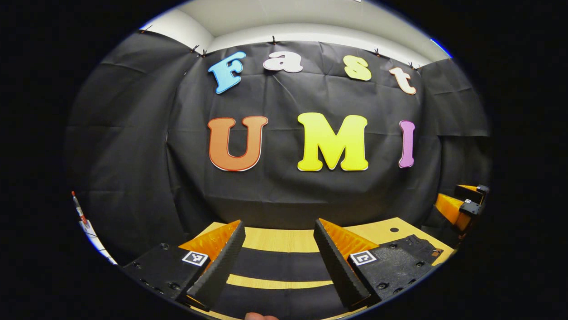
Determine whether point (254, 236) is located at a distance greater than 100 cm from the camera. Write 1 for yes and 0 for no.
0
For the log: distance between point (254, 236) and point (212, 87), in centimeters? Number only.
91
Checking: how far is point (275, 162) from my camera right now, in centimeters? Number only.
63
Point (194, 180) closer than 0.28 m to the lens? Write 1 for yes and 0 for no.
0
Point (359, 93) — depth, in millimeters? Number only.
628
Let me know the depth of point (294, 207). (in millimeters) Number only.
606
